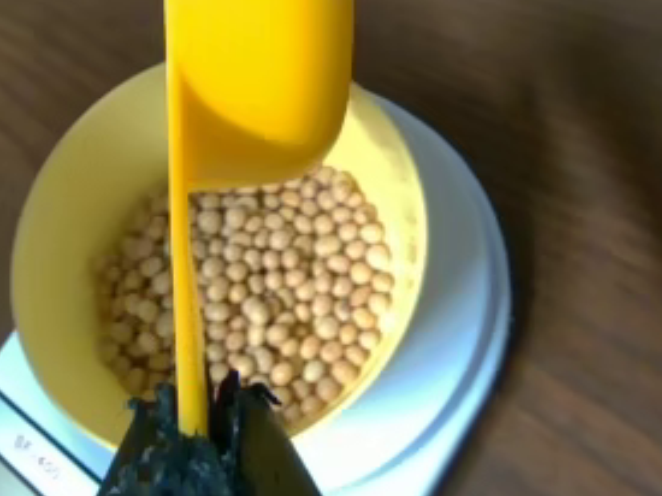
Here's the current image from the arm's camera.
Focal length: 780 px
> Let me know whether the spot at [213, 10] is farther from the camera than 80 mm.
yes
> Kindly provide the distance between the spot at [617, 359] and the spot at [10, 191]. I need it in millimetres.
244 mm
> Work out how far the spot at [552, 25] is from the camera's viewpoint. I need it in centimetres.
30.2 cm
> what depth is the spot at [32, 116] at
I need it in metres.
0.340 m
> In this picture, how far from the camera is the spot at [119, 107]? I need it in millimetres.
232 mm
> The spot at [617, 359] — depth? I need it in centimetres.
26.0 cm
